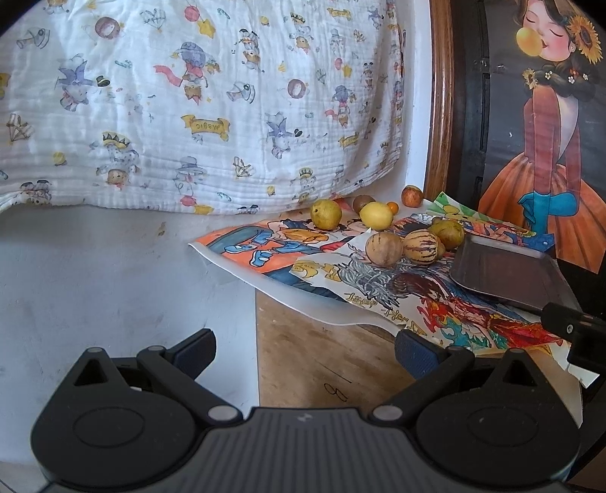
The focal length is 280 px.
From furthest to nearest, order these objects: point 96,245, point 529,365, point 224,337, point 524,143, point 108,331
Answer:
point 524,143 → point 224,337 → point 108,331 → point 96,245 → point 529,365

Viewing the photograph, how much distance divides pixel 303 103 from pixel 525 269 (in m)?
0.473

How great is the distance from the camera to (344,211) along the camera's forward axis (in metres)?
0.614

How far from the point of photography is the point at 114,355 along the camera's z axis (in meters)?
0.334

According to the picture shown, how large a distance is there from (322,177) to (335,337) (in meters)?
0.285

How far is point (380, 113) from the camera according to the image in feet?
2.009

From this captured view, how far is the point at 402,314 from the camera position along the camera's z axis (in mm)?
225

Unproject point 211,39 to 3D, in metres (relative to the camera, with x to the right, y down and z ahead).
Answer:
(-0.125, -0.297, 0.270)

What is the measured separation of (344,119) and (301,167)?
0.149 metres

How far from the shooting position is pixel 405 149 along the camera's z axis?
81.4cm

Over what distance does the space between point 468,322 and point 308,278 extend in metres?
0.168

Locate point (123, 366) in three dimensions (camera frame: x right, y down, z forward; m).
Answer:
(-0.063, 0.036, 0.077)

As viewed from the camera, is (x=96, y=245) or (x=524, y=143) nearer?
(x=96, y=245)

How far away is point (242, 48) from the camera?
1.001 ft

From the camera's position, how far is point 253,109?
1.173 feet

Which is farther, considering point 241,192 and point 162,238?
point 241,192

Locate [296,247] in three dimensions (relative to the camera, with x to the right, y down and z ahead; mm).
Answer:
(-12, -22, 388)

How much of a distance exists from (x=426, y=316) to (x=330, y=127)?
384 mm

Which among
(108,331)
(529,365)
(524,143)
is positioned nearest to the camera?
(529,365)

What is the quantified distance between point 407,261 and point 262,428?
36.4cm

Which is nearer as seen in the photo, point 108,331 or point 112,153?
point 112,153

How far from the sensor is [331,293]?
0.252 meters

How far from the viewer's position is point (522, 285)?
12.64 inches
